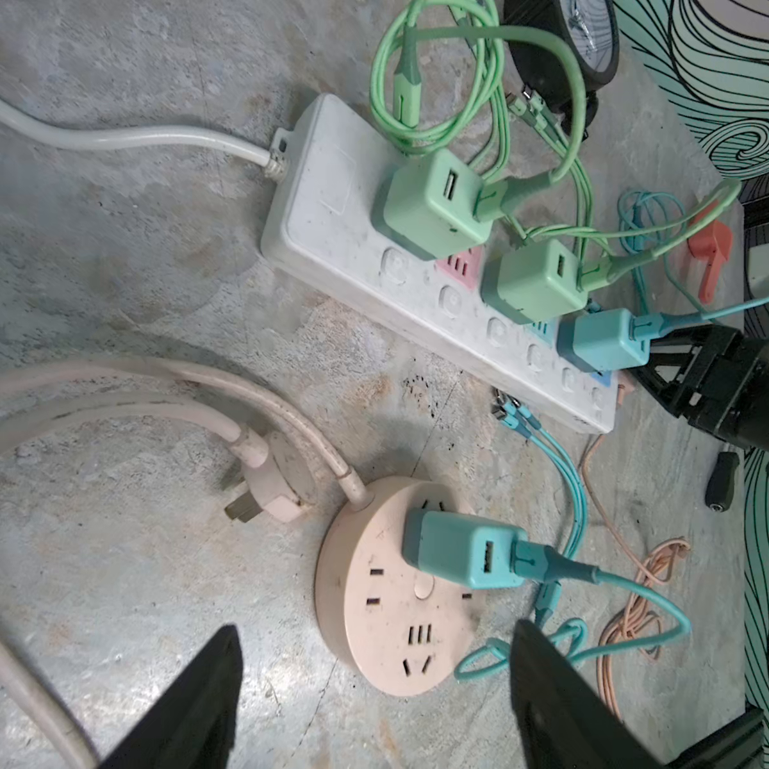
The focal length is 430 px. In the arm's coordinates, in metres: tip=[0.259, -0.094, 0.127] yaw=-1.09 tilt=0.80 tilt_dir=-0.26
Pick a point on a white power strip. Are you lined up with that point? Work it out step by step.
White power strip: pixel (325, 244)
Going straight down, the gripper lands at: (216, 542)
Offset right in the image ≈ 0.036 m
Offset up in the image ≈ 0.126 m
Image right, in the arm's axes = (cos(yaw), sin(yaw)) = (cos(-1.09), sin(-1.09)) = (0.462, -0.887)
Image up, in the arm's axes = (-sin(yaw), cos(yaw)) = (0.887, 0.462)
Move = offset right * image right + offset up * image up = 0.036 * (0.462, -0.887) + 0.126 * (0.887, 0.462) = (0.128, 0.026) m
Goal = tip + move = (0.259, -0.094) + (0.128, 0.026) = (0.387, -0.068) m
Length of the move = sqrt(0.128^2 + 0.026^2) = 0.131 m
Lined up (within 0.02 m)? 0.131 >= 0.02, so no
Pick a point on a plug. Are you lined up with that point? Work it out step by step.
Plug: pixel (457, 546)
Going straight down, the gripper lands at: (216, 542)
Offset right in the image ≈ 0.086 m
Offset up in the image ≈ -0.002 m
Image right, in the arm's axes = (cos(yaw), sin(yaw)) = (cos(-1.09), sin(-1.09)) = (0.462, -0.887)
Image up, in the arm's axes = (-sin(yaw), cos(yaw)) = (0.887, 0.462)
Move = offset right * image right + offset up * image up = 0.086 * (0.462, -0.887) + (-0.002) * (0.887, 0.462) = (0.038, -0.077) m
Goal = tip + move = (0.259, -0.094) + (0.038, -0.077) = (0.297, -0.171) m
Length of the move = sqrt(0.038^2 + (-0.077)^2) = 0.086 m
Lined up (within 0.02 m)? 0.086 >= 0.02, so no
